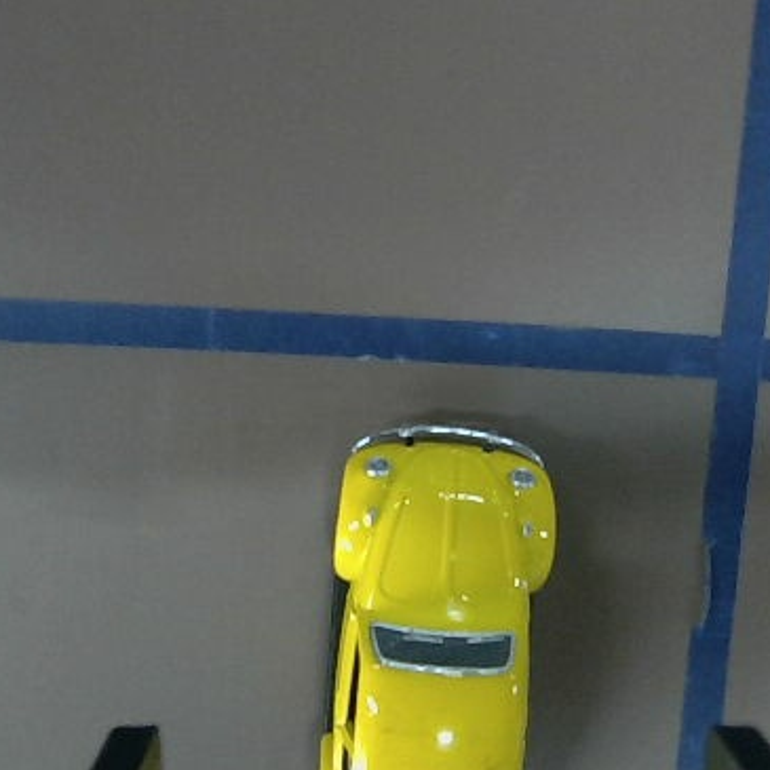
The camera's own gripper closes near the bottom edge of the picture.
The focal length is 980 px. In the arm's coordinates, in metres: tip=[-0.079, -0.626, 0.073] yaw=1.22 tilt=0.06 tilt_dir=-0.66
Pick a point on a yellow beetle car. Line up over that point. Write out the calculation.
Yellow beetle car: at (446, 517)
Going straight down, the gripper lands at: (416, 657)
Error right in the image ≈ 0.007 m
Error up in the image ≈ 0.027 m
Image right, in the arm's axes = (cos(yaw), sin(yaw)) = (cos(1.22), sin(1.22)) = (0.344, 0.939)
Image up, in the arm's axes = (-sin(yaw), cos(yaw)) = (-0.939, 0.344)
Move = error right × image right + error up × image up = 0.007 × (0.344, 0.939) + 0.027 × (-0.939, 0.344) = (-0.023, 0.016) m
Goal = tip + move = (-0.079, -0.626) + (-0.023, 0.016) = (-0.102, -0.610) m
Length of the move = √((-0.023)² + 0.016²) = 0.028 m
Lined up to begin with (within 0.02 m)? 0.028 ≥ 0.02, so no
